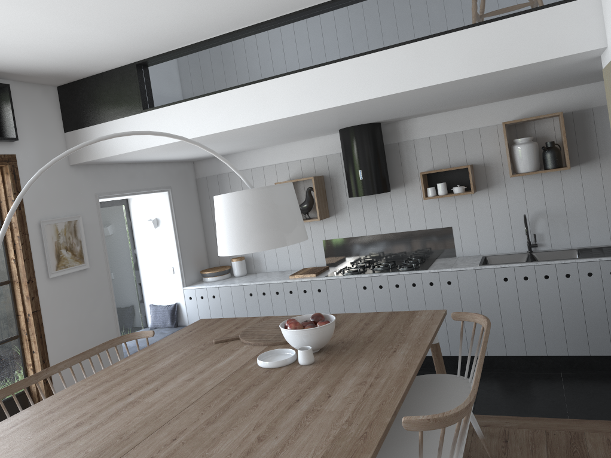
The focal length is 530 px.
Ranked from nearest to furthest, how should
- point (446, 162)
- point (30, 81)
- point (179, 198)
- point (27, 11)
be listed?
point (27, 11) → point (30, 81) → point (446, 162) → point (179, 198)

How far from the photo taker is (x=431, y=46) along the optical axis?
3239 millimetres

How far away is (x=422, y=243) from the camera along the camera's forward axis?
5334 millimetres

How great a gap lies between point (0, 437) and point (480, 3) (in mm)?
3432

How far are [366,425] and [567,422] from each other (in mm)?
1969

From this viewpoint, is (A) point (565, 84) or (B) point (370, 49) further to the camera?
(A) point (565, 84)

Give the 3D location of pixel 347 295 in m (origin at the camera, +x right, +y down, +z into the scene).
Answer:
(0.39, 0.63, 5.10)

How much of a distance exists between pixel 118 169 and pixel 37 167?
0.94 metres

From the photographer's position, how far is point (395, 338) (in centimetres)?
298

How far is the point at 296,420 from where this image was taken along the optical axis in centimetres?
212

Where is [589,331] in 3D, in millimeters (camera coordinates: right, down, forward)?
(2241, 805, 4366)

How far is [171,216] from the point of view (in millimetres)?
5769

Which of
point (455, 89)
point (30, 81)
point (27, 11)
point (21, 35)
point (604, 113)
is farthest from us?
point (604, 113)

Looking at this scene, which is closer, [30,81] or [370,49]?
[370,49]

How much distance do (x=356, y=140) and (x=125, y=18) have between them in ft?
8.22

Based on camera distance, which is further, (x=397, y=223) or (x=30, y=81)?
(x=397, y=223)

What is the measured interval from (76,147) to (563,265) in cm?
378

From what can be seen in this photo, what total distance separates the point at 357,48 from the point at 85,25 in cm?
174

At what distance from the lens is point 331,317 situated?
3.02m

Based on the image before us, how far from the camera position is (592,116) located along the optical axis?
15.2 ft

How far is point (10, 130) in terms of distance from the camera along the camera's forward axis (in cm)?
396

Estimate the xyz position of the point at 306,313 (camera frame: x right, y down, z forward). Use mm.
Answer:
(15, 828, 5284)

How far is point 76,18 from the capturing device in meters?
3.00
